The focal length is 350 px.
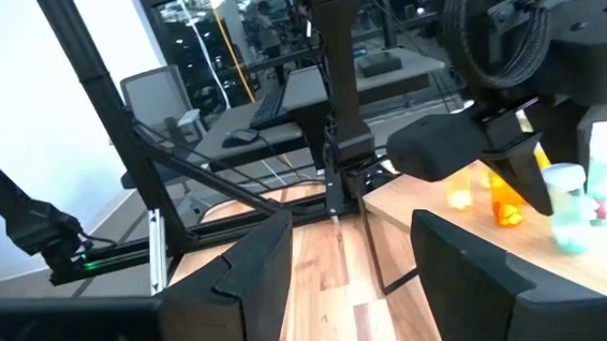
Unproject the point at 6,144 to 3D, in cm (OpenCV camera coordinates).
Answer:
(-201.0, -18.0, 246.3)

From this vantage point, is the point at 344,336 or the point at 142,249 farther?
the point at 142,249

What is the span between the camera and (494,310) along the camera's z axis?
0.062 meters

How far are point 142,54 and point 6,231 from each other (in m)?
2.958

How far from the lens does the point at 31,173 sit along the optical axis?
2.585m

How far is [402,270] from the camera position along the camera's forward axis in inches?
18.80

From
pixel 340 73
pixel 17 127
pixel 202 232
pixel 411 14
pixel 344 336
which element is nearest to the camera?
pixel 344 336

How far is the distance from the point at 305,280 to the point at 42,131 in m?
2.909

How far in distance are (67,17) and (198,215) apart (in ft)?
1.384

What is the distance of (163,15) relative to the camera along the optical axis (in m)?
3.358

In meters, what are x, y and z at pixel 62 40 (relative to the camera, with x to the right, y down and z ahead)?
(-0.350, -0.190, 0.520)

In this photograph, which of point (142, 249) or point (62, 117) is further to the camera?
point (62, 117)

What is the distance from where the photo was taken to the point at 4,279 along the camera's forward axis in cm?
272.6

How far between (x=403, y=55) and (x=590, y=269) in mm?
965

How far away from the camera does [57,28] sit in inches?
20.19

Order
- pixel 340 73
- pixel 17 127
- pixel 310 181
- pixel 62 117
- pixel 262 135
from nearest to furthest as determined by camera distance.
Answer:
pixel 340 73 → pixel 310 181 → pixel 262 135 → pixel 17 127 → pixel 62 117

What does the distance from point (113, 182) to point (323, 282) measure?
313.8 cm

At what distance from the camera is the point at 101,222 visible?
3039 mm

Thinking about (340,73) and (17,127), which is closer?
(340,73)

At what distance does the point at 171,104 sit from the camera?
2600mm

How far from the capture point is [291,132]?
1029mm

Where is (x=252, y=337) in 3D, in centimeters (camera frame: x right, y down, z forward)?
(-0.9, 3.1, 6.6)

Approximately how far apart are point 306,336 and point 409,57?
89.2cm
